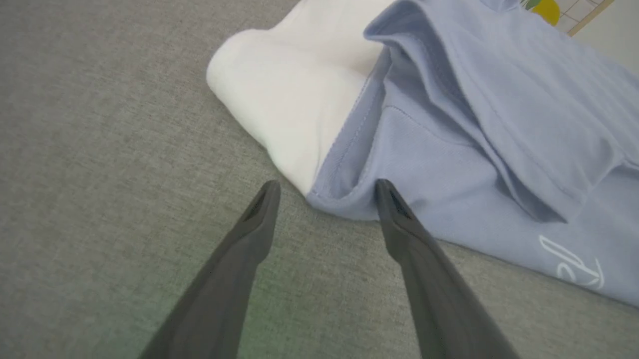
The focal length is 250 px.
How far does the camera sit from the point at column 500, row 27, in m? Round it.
0.22 m.
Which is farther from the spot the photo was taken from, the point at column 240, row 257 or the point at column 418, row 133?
The point at column 418, row 133.
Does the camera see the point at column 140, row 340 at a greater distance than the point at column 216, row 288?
Yep.
